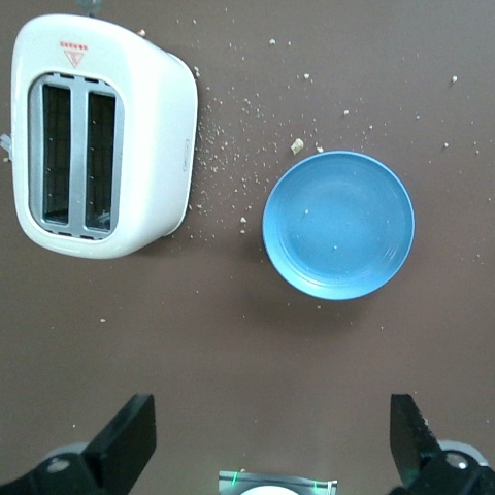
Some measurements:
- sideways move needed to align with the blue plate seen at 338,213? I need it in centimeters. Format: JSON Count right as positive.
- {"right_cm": 6.2}
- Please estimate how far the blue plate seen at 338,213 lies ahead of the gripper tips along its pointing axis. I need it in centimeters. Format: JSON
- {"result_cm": 37.9}
